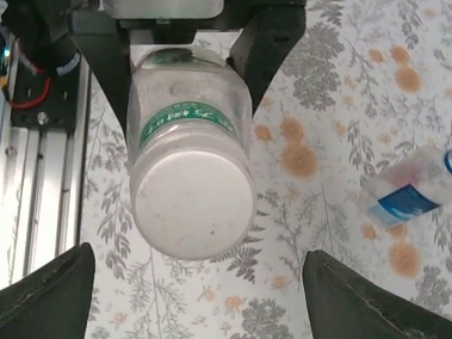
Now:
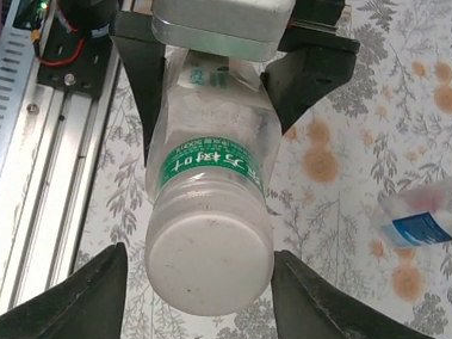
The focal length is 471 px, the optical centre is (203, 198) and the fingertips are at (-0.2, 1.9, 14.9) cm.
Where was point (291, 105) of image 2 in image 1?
[257, 73]
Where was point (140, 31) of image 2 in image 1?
[97, 25]
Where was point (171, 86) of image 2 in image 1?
[136, 71]
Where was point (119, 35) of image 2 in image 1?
[79, 33]
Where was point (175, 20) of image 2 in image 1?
out of view
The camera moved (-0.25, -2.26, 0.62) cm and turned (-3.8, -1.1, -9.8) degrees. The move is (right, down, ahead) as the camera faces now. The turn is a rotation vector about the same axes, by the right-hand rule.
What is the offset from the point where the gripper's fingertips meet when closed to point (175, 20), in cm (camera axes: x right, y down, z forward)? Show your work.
Match in image 1: out of view, so can't triangulate
Estimated depth ≈ 14.3 cm
Right of the camera = (x − centre x) × depth ÷ focal length = (175 − 203) × 14.3 ÷ 471 = -0.9 cm
Down from the camera = (y − centre y) × depth ÷ focal length = (20 − 198) × 14.3 ÷ 471 = -5.4 cm
Offset = (right, down, depth) − fingertips = (-0.9, -5.4, 14.3) − (-0.2, 1.9, 14.9) = (-0.7, -7.3, -0.6) cm
Is that point where the fingertips would close? no
